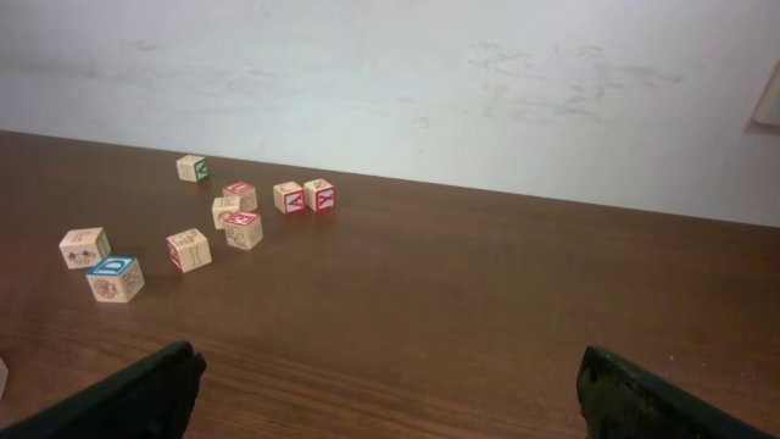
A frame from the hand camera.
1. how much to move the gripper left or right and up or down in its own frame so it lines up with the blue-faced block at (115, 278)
It's 24.0cm left and 12.0cm down.
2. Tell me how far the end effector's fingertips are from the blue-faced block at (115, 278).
Looks like 34.5cm.
